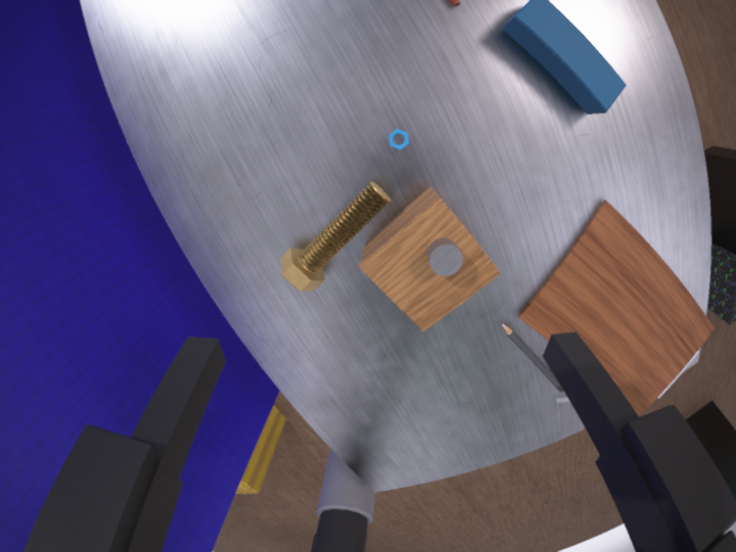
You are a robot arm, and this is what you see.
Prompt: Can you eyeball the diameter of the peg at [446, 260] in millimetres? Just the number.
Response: 19

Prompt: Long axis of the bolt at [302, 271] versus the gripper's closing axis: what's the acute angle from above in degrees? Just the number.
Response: 46

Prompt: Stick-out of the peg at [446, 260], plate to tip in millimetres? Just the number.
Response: 13

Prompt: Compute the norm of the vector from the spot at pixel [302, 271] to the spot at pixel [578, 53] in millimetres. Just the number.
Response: 249

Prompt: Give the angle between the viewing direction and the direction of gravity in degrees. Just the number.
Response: 24

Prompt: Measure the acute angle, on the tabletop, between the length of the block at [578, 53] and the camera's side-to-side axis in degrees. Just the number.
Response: 37

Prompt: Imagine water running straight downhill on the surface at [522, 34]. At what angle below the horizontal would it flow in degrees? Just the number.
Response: 90

